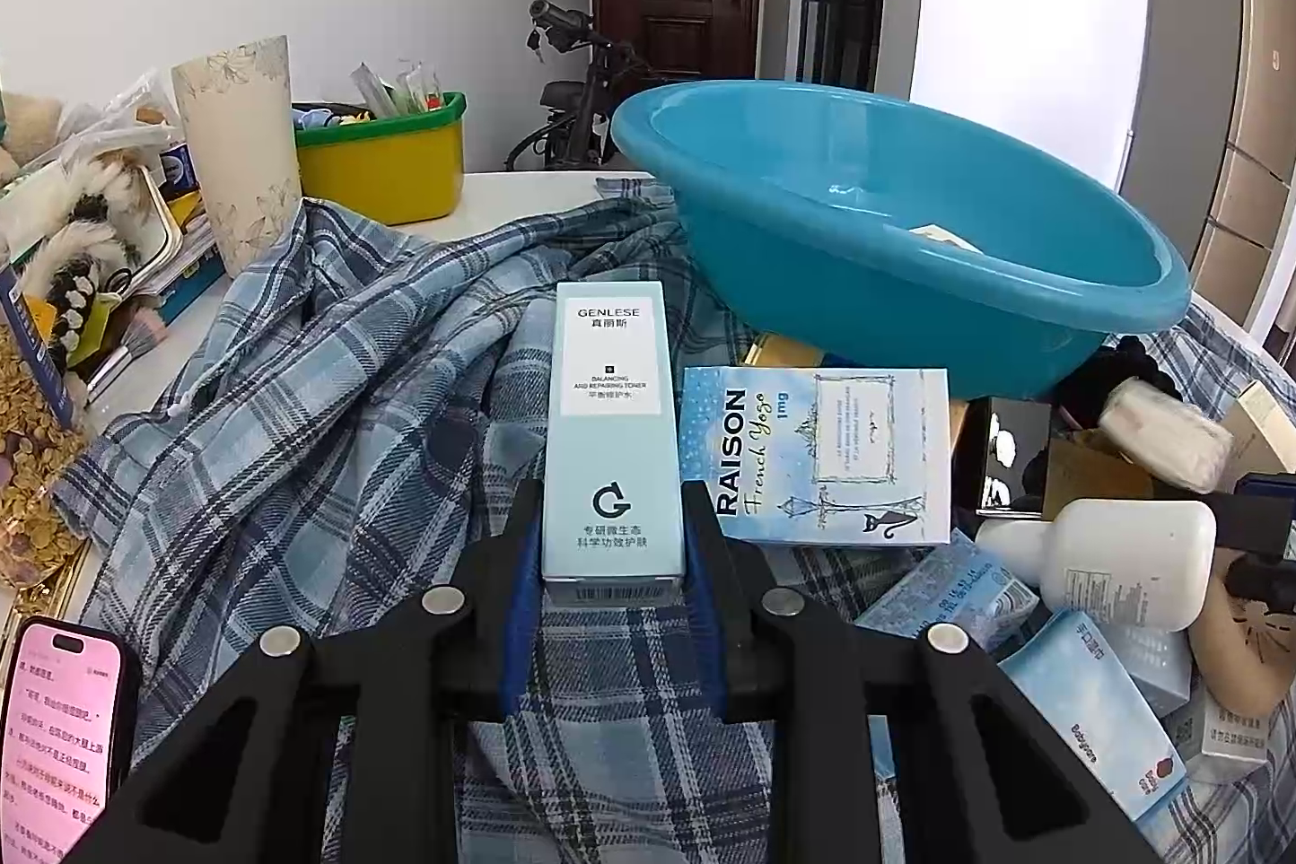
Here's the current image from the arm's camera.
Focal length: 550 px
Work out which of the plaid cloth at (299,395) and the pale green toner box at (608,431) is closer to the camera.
The pale green toner box
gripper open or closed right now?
It's partly open, with the jaws on either side of a box.
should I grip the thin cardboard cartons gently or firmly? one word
Gently
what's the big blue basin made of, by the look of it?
Looks like plastic
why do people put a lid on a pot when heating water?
It keeps the heat in so the water boils faster.
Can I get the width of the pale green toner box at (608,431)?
2.7 centimetres
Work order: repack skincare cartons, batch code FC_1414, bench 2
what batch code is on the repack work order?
The batch code is FC_1414.
